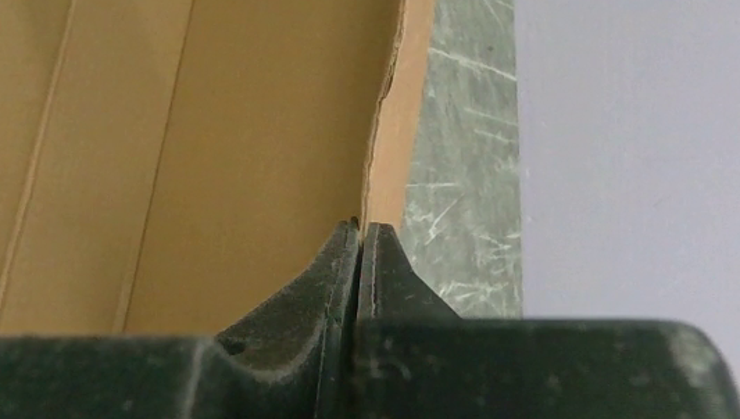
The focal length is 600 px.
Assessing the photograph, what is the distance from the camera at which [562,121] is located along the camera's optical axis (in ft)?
1.888

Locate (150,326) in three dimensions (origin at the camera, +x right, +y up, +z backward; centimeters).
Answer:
(-10.5, -5.6, -29.6)

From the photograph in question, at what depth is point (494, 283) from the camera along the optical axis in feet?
1.992

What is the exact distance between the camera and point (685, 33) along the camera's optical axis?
480 mm

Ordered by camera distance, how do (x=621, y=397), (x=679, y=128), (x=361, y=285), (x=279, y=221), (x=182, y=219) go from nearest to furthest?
(x=621, y=397)
(x=361, y=285)
(x=279, y=221)
(x=182, y=219)
(x=679, y=128)

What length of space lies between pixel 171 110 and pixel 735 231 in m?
0.451

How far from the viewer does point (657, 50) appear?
0.499m

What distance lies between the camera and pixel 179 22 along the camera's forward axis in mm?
326

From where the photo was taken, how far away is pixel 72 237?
297 millimetres

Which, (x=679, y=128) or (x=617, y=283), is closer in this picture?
(x=679, y=128)

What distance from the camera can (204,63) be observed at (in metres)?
0.307

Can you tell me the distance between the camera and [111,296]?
1.012ft

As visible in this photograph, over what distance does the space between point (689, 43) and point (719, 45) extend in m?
0.023

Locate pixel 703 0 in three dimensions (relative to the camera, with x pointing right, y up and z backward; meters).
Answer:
(0.270, 0.169, -0.465)

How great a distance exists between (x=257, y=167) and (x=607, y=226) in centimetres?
41.8

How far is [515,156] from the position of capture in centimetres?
60.8

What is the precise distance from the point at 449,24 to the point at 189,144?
288mm

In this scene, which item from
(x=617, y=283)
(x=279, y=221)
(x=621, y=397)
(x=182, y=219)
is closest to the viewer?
(x=621, y=397)

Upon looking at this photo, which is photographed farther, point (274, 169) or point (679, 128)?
point (679, 128)

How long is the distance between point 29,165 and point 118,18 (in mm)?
86

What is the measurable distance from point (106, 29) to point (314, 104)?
137 mm

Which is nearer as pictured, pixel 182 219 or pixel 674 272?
pixel 182 219

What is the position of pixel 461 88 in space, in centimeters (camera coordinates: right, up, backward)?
(8.2, 10.9, -53.2)
